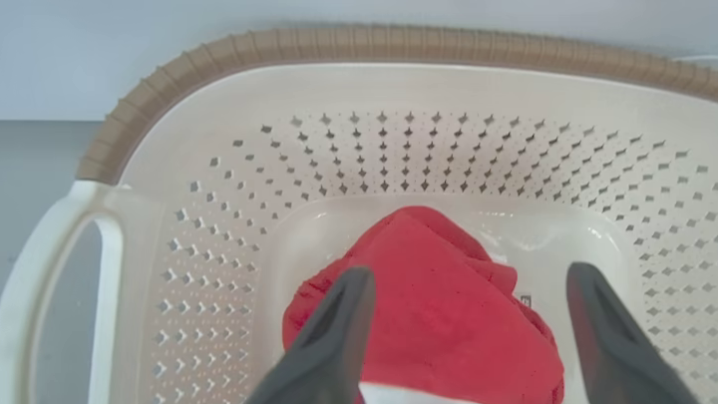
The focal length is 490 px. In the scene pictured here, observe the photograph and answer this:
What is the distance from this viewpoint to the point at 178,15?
16.4cm

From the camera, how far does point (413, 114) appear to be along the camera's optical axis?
0.691 ft

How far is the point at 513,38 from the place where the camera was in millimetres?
169

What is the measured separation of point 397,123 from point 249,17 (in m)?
0.077

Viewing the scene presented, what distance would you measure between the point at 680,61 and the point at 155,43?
0.626 feet

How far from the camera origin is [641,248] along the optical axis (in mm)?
234

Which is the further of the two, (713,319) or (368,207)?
(368,207)

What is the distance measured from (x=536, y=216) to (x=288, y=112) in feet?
0.492

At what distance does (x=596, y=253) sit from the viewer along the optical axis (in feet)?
0.862

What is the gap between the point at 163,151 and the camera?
0.212 m

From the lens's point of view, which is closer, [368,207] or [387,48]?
[387,48]

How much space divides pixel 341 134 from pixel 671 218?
0.541 ft

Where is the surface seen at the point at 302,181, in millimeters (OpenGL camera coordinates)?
(-27, 10, -262)

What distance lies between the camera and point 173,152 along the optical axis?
0.709 ft

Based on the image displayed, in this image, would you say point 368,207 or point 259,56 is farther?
point 368,207

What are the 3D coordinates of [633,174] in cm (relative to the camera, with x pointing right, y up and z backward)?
(13.3, 1.3, -21.4)

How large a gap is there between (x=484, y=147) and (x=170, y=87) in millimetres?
132

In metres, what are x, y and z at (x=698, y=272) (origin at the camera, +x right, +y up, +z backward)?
(0.161, -0.035, -0.203)

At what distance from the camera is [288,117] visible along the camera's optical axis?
21.5cm

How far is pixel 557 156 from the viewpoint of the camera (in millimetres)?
222
